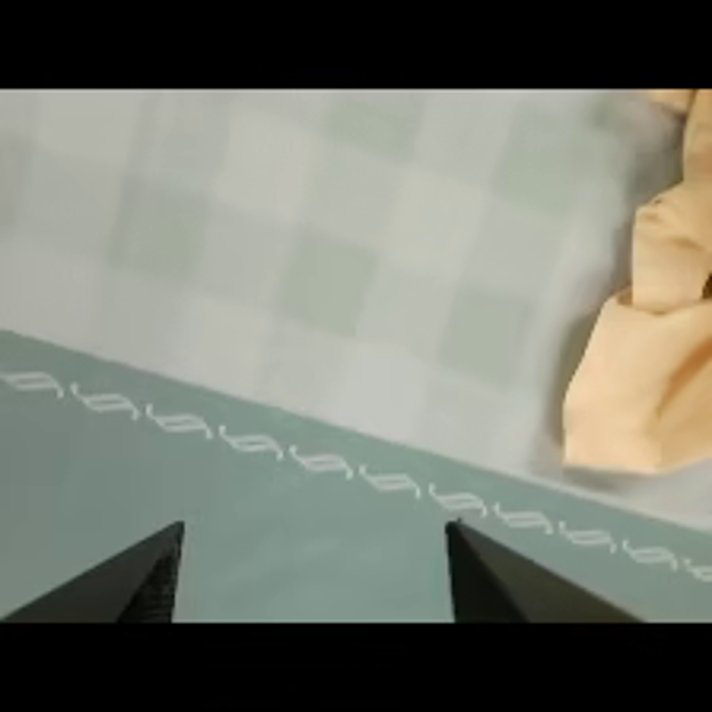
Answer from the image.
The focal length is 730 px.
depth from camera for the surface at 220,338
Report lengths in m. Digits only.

0.344

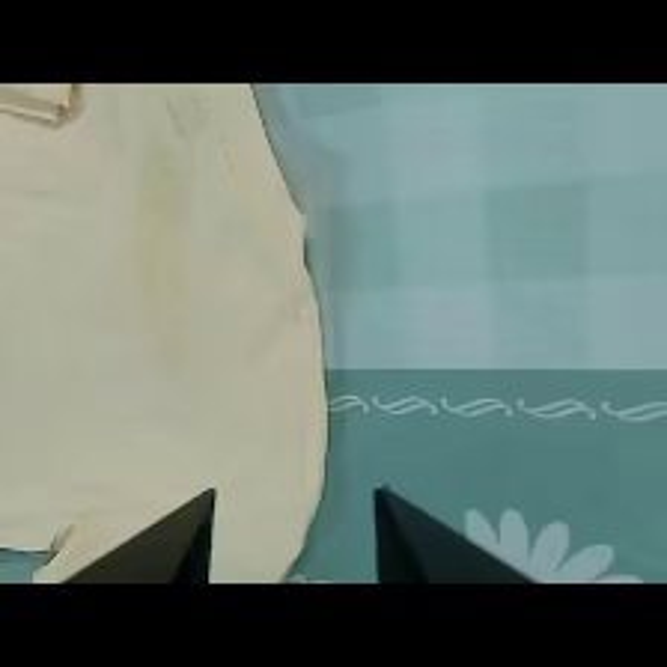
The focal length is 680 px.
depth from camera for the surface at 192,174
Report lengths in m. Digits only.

0.346

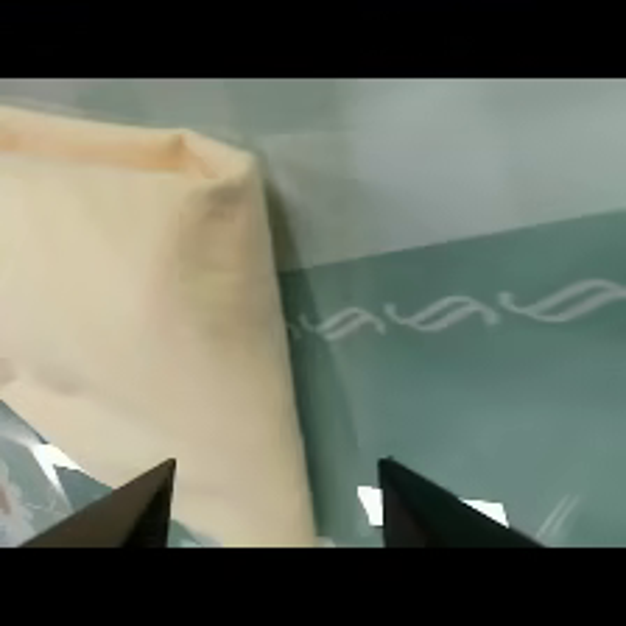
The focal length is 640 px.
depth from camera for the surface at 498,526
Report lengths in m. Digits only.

0.145

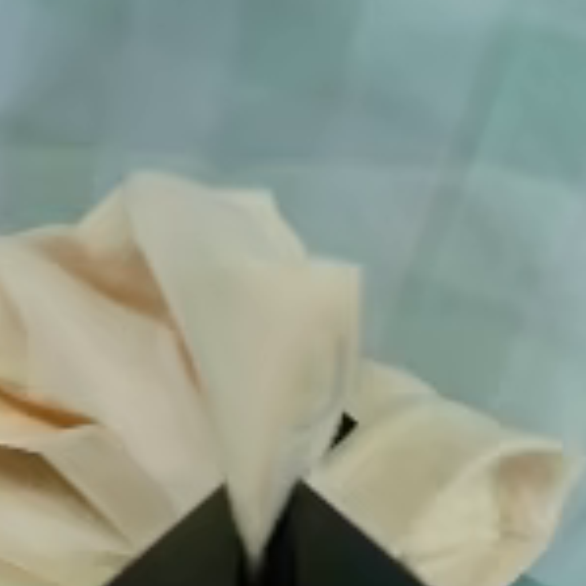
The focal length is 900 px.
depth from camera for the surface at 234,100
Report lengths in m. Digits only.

0.299

